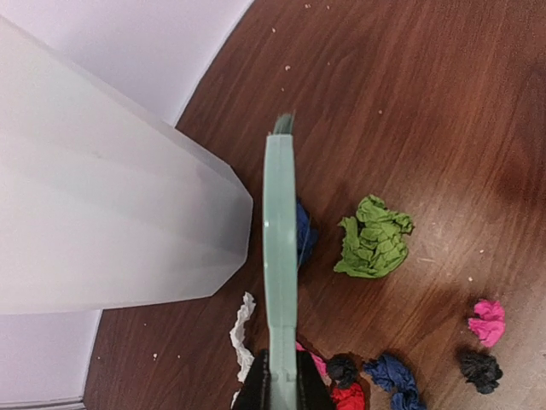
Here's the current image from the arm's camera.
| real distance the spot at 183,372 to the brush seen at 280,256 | 313 mm |
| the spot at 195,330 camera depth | 307 mm |
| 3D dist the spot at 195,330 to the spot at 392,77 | 345 mm |
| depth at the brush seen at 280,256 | 84 mm |
